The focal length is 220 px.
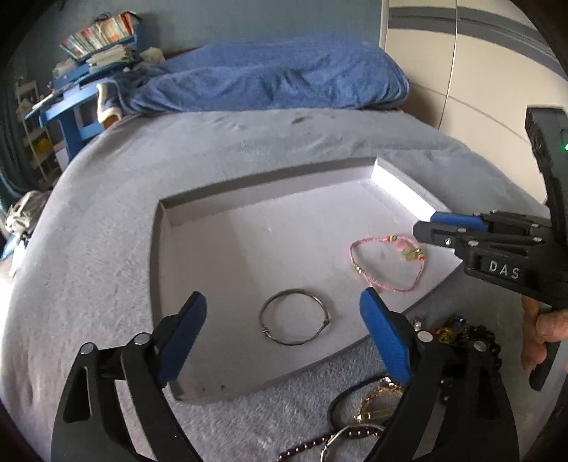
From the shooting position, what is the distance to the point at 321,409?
0.105 meters

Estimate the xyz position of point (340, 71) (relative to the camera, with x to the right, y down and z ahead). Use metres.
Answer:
(0.243, -0.705, 0.730)

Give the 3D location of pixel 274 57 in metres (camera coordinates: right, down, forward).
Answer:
(-0.045, -0.813, 0.762)

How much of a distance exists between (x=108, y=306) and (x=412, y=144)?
0.690m

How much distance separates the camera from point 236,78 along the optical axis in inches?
27.05

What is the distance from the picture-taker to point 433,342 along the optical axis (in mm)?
63

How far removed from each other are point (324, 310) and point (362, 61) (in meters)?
1.039

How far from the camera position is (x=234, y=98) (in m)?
0.716

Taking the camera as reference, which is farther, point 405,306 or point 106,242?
point 106,242

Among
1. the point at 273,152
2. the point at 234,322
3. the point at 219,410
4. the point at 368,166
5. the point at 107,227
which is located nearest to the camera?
the point at 219,410

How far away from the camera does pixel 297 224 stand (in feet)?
0.745

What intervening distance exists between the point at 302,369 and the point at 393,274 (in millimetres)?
117

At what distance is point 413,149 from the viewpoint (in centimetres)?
45.6

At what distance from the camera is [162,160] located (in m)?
0.357

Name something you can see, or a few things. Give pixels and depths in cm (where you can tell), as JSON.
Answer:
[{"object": "pale wardrobe", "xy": [462, 71]}, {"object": "rumpled blue blanket", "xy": [277, 78], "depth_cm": 71.9}, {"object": "thin silver bangle", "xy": [294, 317]}, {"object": "shallow white box lid", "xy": [249, 199], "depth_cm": 24.4}, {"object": "pink cord bracelet", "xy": [387, 263]}]

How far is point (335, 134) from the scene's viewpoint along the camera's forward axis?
46.9cm

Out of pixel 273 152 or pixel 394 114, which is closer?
pixel 273 152

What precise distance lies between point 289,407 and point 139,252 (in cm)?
20.1
